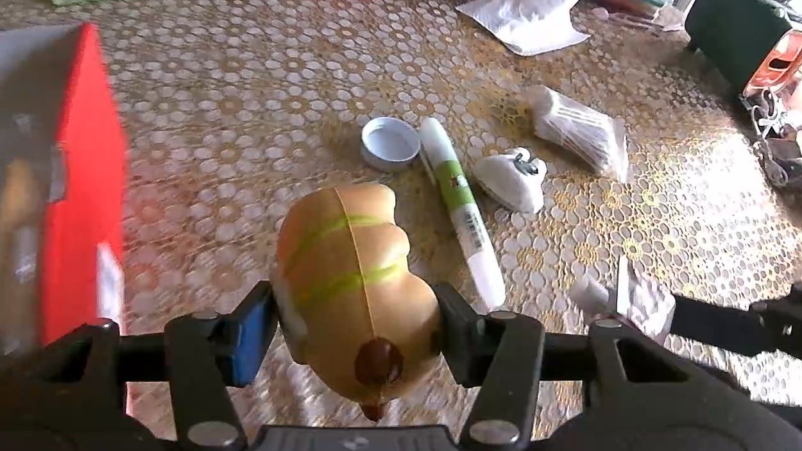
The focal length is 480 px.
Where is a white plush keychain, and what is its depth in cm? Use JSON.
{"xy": [513, 176], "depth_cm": 31.0}
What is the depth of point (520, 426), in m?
0.06
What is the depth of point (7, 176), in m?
0.17
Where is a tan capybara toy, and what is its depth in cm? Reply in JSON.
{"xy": [360, 318], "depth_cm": 11.6}
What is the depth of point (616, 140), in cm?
37.4
